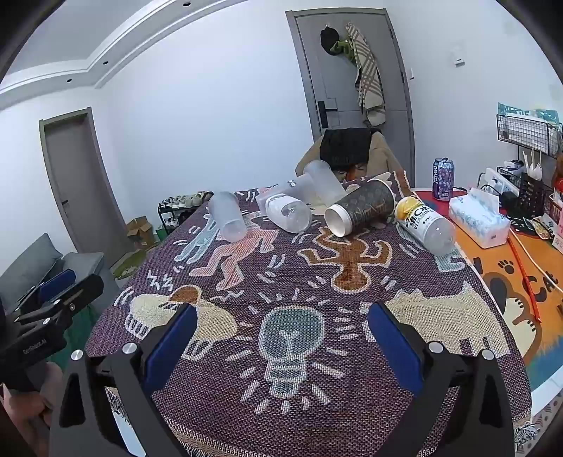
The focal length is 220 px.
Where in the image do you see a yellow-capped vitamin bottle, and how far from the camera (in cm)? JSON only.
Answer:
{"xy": [425, 223], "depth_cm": 29.5}

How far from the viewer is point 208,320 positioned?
0.280 m

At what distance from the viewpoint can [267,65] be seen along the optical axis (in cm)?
136.7

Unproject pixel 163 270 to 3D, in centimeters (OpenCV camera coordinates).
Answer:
(-25.7, 6.3, 41.9)

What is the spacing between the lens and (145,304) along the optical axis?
1.056 feet

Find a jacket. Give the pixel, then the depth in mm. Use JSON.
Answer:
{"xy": [346, 147], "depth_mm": 982}

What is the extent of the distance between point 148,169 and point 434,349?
2605 millimetres

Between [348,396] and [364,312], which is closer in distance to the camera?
[348,396]

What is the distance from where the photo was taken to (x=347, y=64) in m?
1.261

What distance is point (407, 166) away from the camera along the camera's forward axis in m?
1.611

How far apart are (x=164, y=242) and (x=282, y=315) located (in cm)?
39.1

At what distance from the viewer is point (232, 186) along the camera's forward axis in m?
1.999

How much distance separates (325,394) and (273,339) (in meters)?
0.095

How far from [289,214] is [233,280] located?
172 millimetres

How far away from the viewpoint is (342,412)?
0.147 meters

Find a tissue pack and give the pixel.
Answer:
(478, 218)

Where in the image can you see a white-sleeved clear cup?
(288, 212)

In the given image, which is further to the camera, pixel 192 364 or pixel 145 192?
pixel 145 192

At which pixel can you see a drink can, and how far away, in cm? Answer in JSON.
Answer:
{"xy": [443, 179], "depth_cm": 43.7}

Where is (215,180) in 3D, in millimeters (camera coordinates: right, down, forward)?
(-640, -590, 1991)

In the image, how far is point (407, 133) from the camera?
1464mm

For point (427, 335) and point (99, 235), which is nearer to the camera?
point (427, 335)

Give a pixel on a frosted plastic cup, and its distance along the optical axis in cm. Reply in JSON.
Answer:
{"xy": [227, 216], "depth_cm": 47.6}
